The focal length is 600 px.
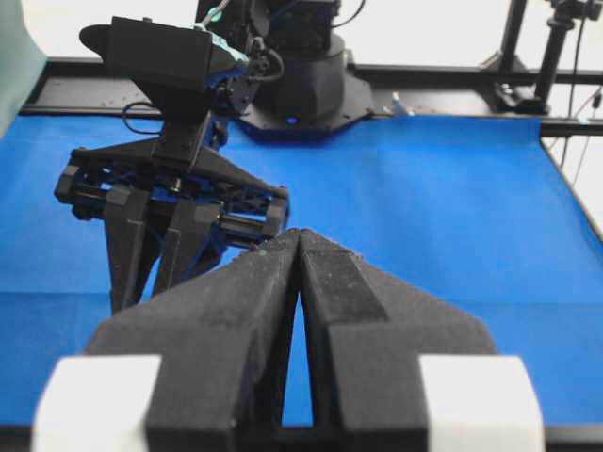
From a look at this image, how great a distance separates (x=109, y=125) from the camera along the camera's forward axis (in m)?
0.76

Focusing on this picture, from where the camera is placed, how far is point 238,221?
1.089ft

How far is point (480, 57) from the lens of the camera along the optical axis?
0.95 metres

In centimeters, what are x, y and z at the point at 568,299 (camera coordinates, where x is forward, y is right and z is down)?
(54.2, 25.2, 7.1)

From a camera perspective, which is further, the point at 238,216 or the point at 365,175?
the point at 365,175

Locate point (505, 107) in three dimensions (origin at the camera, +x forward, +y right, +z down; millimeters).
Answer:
(835, 300, -160)

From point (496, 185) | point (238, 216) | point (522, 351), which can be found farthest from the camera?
point (496, 185)

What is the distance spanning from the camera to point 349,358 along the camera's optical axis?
53mm

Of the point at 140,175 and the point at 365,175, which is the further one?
the point at 365,175

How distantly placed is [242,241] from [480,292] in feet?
0.96

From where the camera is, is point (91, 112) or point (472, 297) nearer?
point (472, 297)

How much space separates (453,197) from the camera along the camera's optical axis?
66.1cm

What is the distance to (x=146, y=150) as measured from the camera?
13.59 inches

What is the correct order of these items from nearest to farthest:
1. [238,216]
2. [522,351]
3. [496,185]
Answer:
[238,216] → [522,351] → [496,185]

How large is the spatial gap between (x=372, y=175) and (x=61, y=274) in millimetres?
351

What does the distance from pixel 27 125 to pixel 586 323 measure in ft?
2.16

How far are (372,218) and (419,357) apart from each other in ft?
1.88

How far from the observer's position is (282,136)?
2.449ft

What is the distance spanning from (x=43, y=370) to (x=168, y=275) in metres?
0.21

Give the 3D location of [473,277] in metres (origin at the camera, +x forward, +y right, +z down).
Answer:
(0.559, 0.171, 0.052)

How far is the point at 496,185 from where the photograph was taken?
68.3 cm

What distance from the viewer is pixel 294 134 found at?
745 millimetres

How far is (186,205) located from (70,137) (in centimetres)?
46.9
